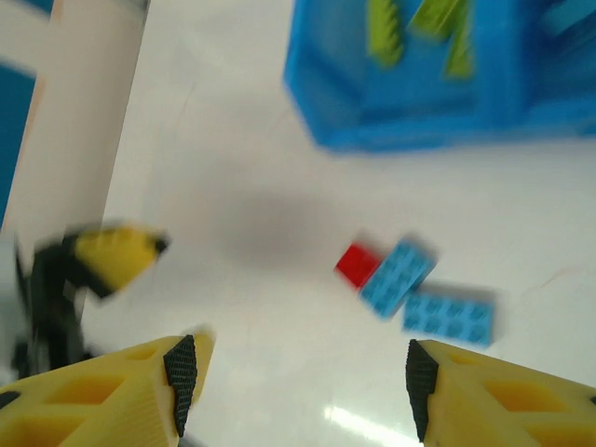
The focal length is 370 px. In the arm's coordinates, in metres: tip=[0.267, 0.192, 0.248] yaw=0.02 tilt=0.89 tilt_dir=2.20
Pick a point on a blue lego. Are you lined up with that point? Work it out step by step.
Blue lego: at (464, 320)
Where the gripper would land if lowered straight down: (474, 324)
Error right in the image ≈ -0.007 m
Error up in the image ≈ 0.002 m
Image right, in the arm's axes = (cos(yaw), sin(yaw)) = (cos(0.02), sin(0.02)) = (1.000, 0.020)
Image up, in the arm's axes = (-sin(yaw), cos(yaw)) = (-0.020, 1.000)
Move = error right × image right + error up × image up = -0.007 × (1.000, 0.020) + 0.002 × (-0.020, 1.000) = (-0.007, 0.002) m
Target = tip + move = (0.267, 0.192) + (-0.007, 0.002) = (0.260, 0.194) m
Length of the move = √((-0.007)² + 0.002²) = 0.007 m
Lined up (within 0.02 m)? 0.007 < 0.02, so yes
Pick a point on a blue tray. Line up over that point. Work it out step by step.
Blue tray: at (531, 90)
Where the gripper would land if lowered straight down: (474, 324)
Error right in the image ≈ 0.056 m
Error up in the image ≈ 0.156 m
Image right, in the arm's axes = (cos(yaw), sin(yaw)) = (cos(0.02), sin(0.02)) = (1.000, 0.020)
Image up, in the arm's axes = (-sin(yaw), cos(yaw)) = (-0.020, 1.000)
Move = error right × image right + error up × image up = 0.056 × (1.000, 0.020) + 0.156 × (-0.020, 1.000) = (0.053, 0.157) m
Target = tip + move = (0.267, 0.192) + (0.053, 0.157) = (0.320, 0.349) m
Length of the move = √(0.053² + 0.157²) = 0.166 m
Already lined up (within 0.02 m)? 0.166 ≥ 0.02, so no
